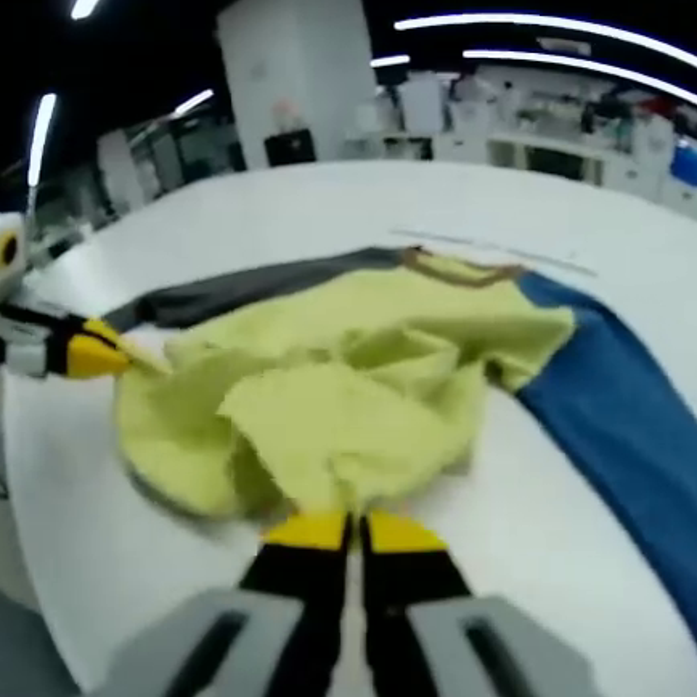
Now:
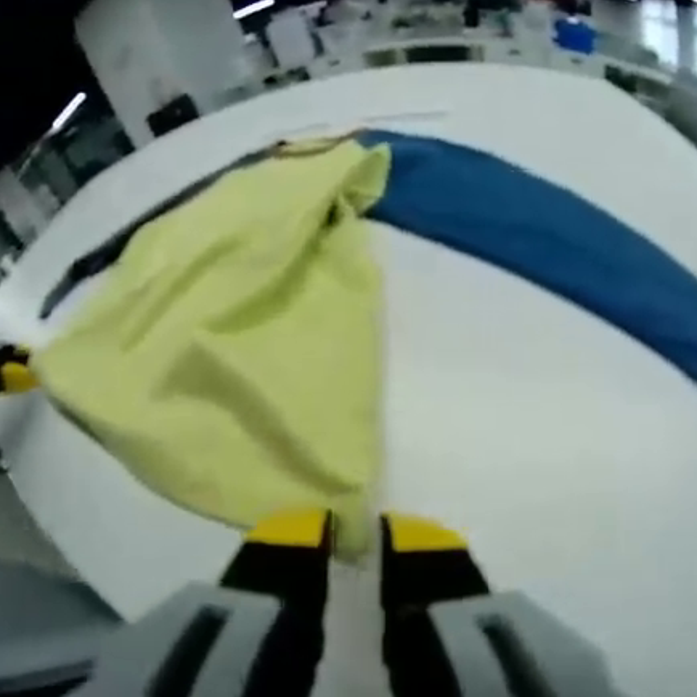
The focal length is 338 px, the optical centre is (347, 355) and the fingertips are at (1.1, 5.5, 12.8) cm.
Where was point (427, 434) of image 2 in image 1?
out of view
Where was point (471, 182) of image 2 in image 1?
[622, 383]
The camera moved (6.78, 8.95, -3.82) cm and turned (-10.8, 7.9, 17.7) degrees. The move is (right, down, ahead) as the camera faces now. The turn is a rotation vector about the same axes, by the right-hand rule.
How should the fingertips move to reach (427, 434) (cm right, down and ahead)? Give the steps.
Same point in image 1: out of view, so can't triangulate
Depth ≈ 13.4 cm
Right of the camera ≈ 3.3 cm
Down from the camera ≈ 3.3 cm
Offset = (right, down, depth) - fingertips = (3.3, 3.3, 13.4) - (1.1, 5.5, 12.8) = (2.2, -2.2, 0.6) cm
Between the fingers? no
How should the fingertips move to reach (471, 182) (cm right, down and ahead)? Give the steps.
Same point in image 1: (622, 383)
Lens distortion: too large to triangulate
Depth ≈ 22.9 cm
Right of the camera ≈ 9.8 cm
Down from the camera ≈ -13.7 cm
Offset = (right, down, depth) - fingertips = (9.8, -13.7, 22.9) - (1.1, 5.5, 12.8) = (8.7, -19.2, 10.1) cm
Between the fingers? no
